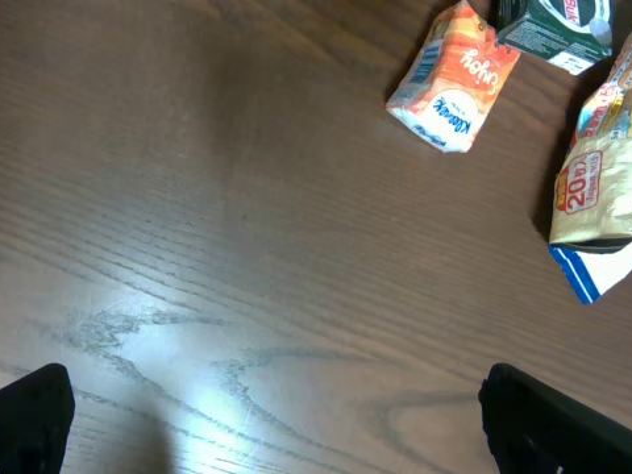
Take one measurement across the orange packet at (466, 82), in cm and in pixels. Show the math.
Actual size: about 5.2 cm
Edge pixels: (419, 55), (495, 99)
Apparent size = sqrt((495 - 419)^2 + (99 - 55)^2) = 88 px
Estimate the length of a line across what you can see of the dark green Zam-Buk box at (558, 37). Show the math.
Actual size: about 6.2 cm
Edge pixels: (499, 37), (611, 37)
Apparent size = 611 - 499 = 112 px
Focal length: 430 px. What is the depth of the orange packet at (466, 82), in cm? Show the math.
Depth = focal length * actual size / apparent size = 430 * 5.2 / 88 = 25.4 cm
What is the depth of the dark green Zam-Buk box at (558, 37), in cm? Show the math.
Depth = focal length * actual size / apparent size = 430 * 6.2 / 112 = 23.8 cm
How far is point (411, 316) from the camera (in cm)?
30.3
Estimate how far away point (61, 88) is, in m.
0.253
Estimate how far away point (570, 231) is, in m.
0.257
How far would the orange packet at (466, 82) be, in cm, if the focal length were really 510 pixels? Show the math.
Depth = focal length * actual size / apparent size = 510 * 5.2 / 88 = 30.1 cm
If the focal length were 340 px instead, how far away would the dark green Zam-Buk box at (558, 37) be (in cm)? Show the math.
Depth = focal length * actual size / apparent size = 340 * 6.2 / 112 = 18.8 cm
